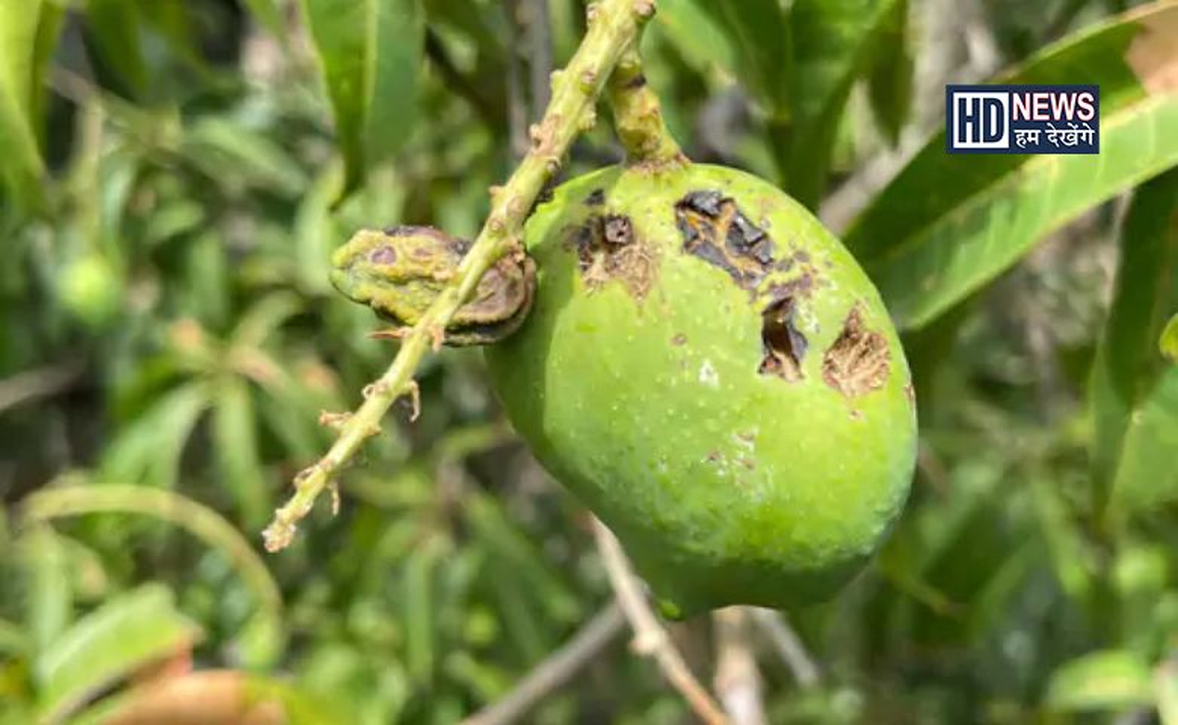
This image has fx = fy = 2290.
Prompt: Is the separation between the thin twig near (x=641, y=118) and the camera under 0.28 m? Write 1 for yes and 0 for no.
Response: 0

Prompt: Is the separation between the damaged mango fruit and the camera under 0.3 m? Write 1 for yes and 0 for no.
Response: 0

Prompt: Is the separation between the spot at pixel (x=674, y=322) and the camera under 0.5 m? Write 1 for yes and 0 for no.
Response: 1

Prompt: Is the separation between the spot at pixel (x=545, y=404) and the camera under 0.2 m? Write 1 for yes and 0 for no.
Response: 0

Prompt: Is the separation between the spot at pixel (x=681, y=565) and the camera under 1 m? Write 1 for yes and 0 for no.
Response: 1

